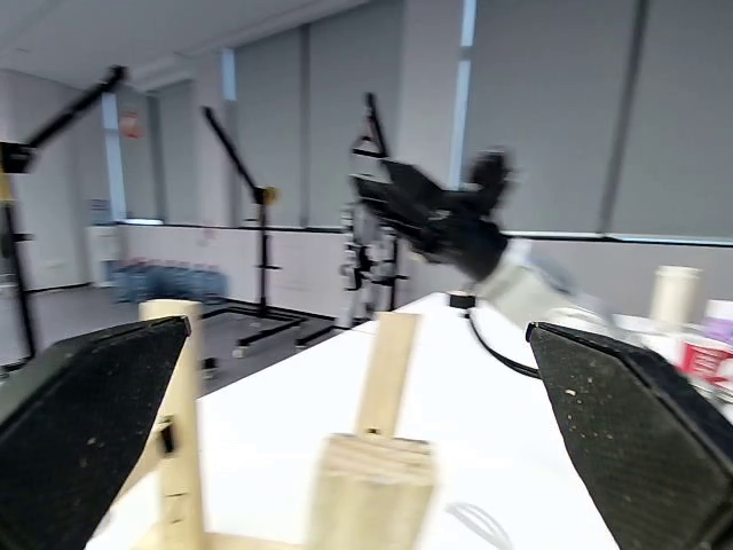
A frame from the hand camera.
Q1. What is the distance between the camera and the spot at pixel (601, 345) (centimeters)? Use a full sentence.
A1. From the lens, the spot at pixel (601, 345) is about 7.0 cm away.

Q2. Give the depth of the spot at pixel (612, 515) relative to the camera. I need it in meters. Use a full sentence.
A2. Looking through the camera, the spot at pixel (612, 515) is about 0.065 m away.

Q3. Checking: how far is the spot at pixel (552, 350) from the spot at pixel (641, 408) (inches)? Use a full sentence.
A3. The actual distance between the spot at pixel (552, 350) and the spot at pixel (641, 408) is close to 1.1 in.

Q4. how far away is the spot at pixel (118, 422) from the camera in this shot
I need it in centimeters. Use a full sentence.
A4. In camera coordinates, the spot at pixel (118, 422) has a depth of 7.1 cm.

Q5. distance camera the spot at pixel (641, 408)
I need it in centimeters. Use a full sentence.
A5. The distance between the lens and the spot at pixel (641, 408) is 5.9 cm.

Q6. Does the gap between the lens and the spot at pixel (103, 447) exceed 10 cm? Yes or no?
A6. no

